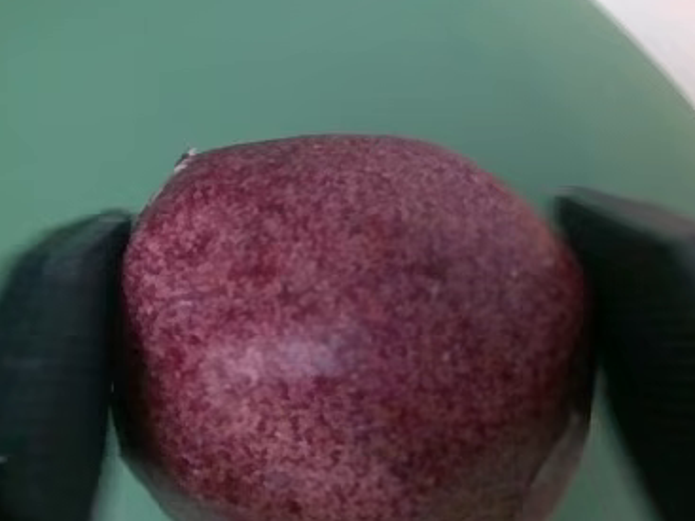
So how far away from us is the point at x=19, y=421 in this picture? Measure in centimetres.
Approximately 5.9 cm.
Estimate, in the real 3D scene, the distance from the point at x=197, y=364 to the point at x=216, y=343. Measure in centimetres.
Around 0.3 cm, point to point.
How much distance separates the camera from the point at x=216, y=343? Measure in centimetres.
It's 7.3 cm away.
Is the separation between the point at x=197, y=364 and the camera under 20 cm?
Yep.
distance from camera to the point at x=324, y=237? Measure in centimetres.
7.5 cm.
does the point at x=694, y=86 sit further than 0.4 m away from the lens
Nope.
